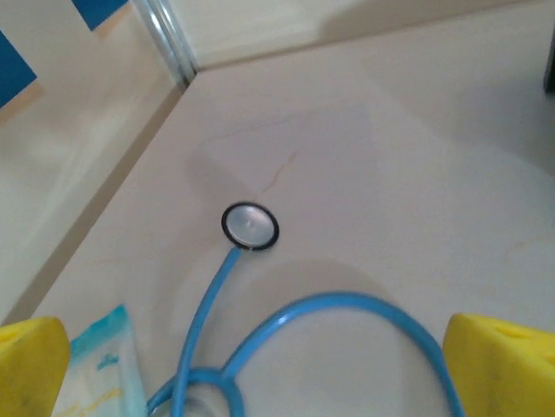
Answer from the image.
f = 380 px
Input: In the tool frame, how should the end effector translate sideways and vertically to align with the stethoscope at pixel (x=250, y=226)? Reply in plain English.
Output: The sideways and vertical offset from the gripper's axis to the stethoscope at pixel (x=250, y=226) is 0.1 centimetres to the left and 7.7 centimetres down.
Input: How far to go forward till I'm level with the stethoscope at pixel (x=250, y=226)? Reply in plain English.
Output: Only counting the approach direction, the stethoscope at pixel (x=250, y=226) is forward of the fingertip plane by 18.5 centimetres.
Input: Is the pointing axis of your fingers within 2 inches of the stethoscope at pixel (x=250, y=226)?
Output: no
